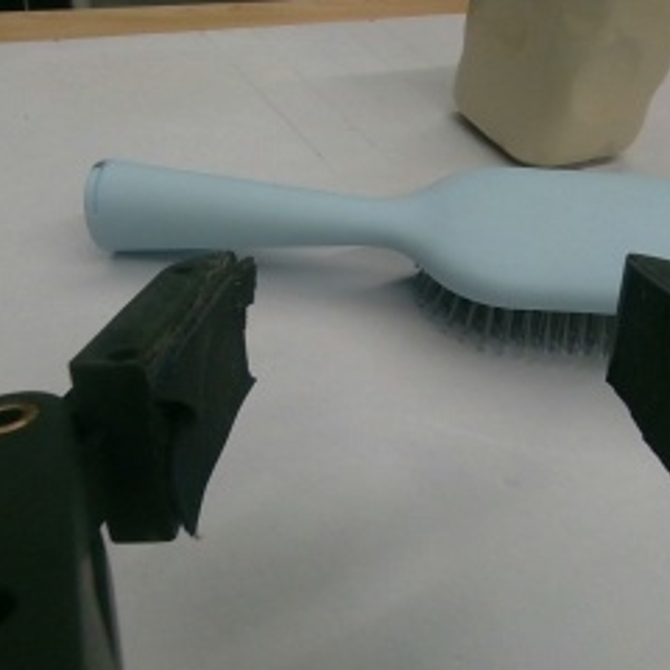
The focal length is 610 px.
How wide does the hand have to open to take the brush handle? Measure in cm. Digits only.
2.2
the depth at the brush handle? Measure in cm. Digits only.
19.7
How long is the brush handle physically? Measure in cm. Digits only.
10.4
